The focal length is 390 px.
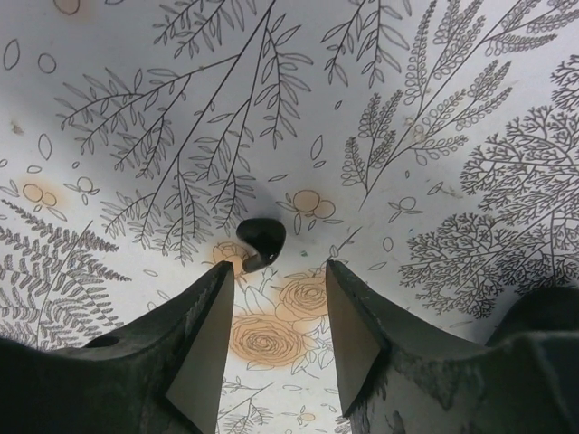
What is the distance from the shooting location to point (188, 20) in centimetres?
11.2

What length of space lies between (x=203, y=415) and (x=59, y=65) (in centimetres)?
11.4

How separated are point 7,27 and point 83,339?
0.521 feet

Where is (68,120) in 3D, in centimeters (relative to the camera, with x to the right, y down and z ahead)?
(-7.7, -3.3, 13.4)

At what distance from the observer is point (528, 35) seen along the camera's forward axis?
0.108m

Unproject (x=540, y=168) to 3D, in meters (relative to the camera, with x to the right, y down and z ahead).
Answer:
(0.083, -0.016, 0.131)

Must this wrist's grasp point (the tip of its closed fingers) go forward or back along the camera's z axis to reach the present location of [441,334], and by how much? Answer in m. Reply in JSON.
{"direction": "back", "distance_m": 0.069}

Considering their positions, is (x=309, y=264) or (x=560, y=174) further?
(x=309, y=264)

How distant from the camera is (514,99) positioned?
0.118 metres

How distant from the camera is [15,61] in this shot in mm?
123

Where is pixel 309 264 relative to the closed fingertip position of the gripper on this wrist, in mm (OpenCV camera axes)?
(12, 0, 15)

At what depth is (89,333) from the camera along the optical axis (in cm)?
20.6

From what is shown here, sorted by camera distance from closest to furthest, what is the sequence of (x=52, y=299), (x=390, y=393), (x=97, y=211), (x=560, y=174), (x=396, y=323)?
(x=390, y=393) → (x=396, y=323) → (x=560, y=174) → (x=97, y=211) → (x=52, y=299)

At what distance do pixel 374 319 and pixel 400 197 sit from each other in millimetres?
65

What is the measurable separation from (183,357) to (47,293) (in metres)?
0.151

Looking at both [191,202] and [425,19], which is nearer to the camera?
[425,19]

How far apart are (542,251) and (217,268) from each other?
12.3cm

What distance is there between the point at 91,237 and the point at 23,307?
0.242 ft

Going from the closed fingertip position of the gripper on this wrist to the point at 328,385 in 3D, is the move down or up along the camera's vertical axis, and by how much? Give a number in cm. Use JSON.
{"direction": "down", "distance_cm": 7.4}

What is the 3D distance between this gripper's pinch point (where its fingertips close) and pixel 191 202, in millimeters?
42

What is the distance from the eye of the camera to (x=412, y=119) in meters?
0.125

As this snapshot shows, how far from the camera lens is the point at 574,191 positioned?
13.5 cm

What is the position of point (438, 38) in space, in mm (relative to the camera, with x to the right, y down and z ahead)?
(42, -50, 110)

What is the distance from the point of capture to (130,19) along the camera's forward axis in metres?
0.113

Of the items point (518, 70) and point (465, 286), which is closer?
point (518, 70)

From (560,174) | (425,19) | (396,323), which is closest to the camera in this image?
(396,323)

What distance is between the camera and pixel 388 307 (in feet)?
0.317
